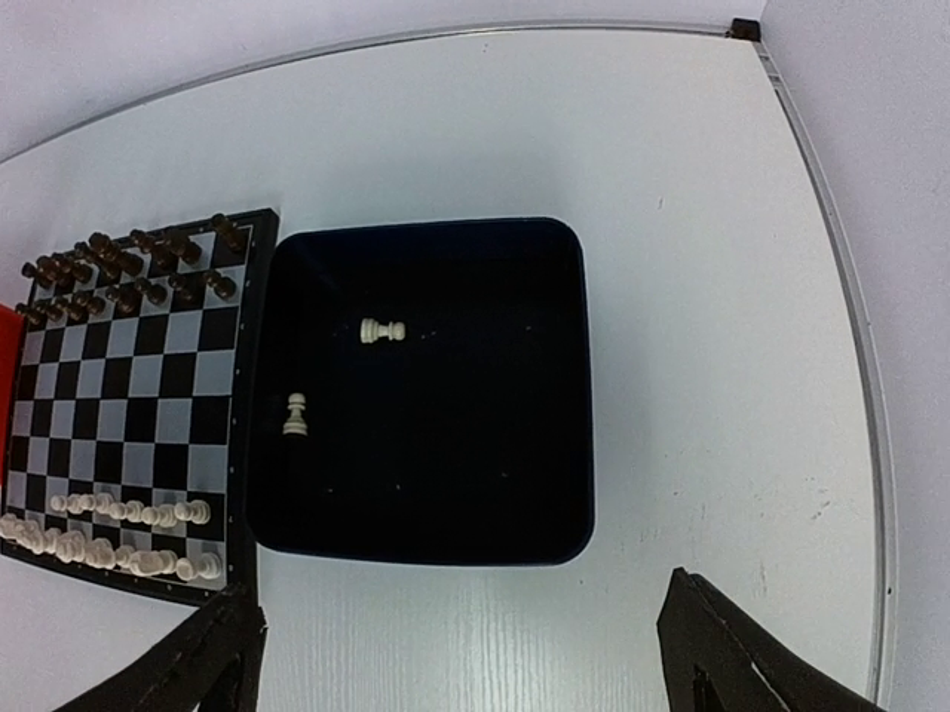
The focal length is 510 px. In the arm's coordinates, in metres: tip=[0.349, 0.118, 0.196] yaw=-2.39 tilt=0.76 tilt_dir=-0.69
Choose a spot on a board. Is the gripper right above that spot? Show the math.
Board: at (129, 408)
Spot straight below the gripper: (501, 549)
Offset right in the picture ≈ -0.267 m
Offset up in the picture ≈ 0.082 m
Picture right, in the arm's axes = (cos(yaw), sin(yaw)) = (cos(-2.39), sin(-2.39)) = (-0.731, -0.683)
Picture up, in the arm's axes = (-sin(yaw), cos(yaw)) = (0.683, -0.731)
Move = offset right * picture right + offset up * picture up = -0.267 * (-0.731, -0.683) + 0.082 * (0.683, -0.731) = (0.251, 0.122) m
Target = tip + move = (0.349, 0.118) + (0.251, 0.122) = (0.600, 0.240) m
Length of the move = sqrt(0.251^2 + 0.122^2) = 0.279 m
Lined up (within 0.02 m)? 0.279 >= 0.02, so no
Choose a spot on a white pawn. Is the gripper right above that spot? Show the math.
White pawn: at (294, 426)
Spot straight below the gripper: (501, 549)
Offset right in the picture ≈ -0.125 m
Offset up in the picture ≈ 0.070 m
Picture right, in the arm's axes = (cos(yaw), sin(yaw)) = (cos(-2.39), sin(-2.39)) = (-0.731, -0.683)
Picture up, in the arm's axes = (-sin(yaw), cos(yaw)) = (0.683, -0.731)
Move = offset right * picture right + offset up * picture up = -0.125 * (-0.731, -0.683) + 0.070 * (0.683, -0.731) = (0.139, 0.034) m
Target = tip + move = (0.349, 0.118) + (0.139, 0.034) = (0.488, 0.152) m
Length of the move = sqrt(0.139^2 + 0.034^2) = 0.143 m
Lined up (within 0.02 m)? 0.143 >= 0.02, so no
